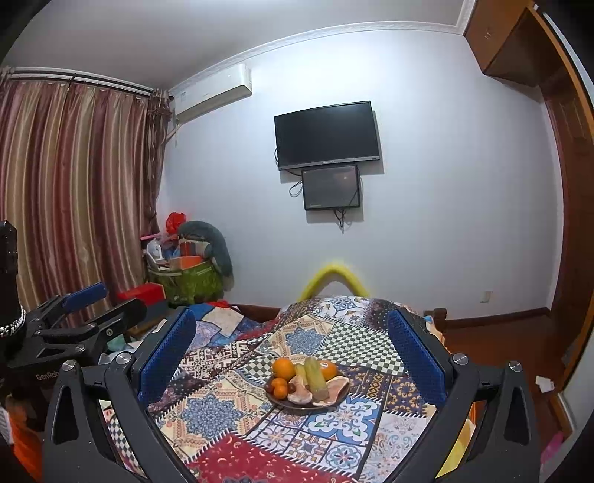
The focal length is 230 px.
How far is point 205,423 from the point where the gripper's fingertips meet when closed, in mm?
417

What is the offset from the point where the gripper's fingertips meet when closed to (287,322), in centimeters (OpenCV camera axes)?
(-1.3, 25.3, 71.6)

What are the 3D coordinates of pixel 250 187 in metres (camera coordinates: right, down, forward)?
(-0.322, -0.468, 1.786)

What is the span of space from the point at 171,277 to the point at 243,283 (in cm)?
62.6

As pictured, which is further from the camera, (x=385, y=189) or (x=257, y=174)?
(x=257, y=174)

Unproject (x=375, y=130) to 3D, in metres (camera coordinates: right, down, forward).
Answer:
(0.565, -0.766, 1.314)

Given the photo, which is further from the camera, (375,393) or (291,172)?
(291,172)

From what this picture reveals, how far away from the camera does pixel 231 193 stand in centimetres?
185.2

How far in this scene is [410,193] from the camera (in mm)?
1375

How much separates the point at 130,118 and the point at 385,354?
256.6 cm

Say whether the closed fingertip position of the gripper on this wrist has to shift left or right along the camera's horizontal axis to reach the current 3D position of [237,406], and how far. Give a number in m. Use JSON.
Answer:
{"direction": "left", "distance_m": 0.114}

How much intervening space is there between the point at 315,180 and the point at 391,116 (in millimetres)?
729

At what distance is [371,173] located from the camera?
4.741 ft

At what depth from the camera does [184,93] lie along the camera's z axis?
1715 mm

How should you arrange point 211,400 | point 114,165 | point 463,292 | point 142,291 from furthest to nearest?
point 114,165, point 463,292, point 142,291, point 211,400

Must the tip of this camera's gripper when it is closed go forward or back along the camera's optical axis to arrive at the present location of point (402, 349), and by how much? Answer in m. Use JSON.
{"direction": "back", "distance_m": 0.038}

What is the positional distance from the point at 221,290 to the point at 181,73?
7.223 ft

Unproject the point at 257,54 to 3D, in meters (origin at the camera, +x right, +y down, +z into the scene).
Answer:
(-0.295, -1.724, 1.513)

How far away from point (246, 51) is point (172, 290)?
7.237 feet

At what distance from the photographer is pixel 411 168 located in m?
1.34

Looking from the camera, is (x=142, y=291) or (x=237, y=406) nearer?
(x=237, y=406)

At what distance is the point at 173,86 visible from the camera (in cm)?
177.2

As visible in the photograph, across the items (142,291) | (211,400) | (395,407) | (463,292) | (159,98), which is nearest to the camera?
(395,407)

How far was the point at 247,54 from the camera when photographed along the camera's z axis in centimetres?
151.9

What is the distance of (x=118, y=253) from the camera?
153.1cm

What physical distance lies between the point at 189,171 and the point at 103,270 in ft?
3.98

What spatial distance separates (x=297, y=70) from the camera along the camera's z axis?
144.9 centimetres
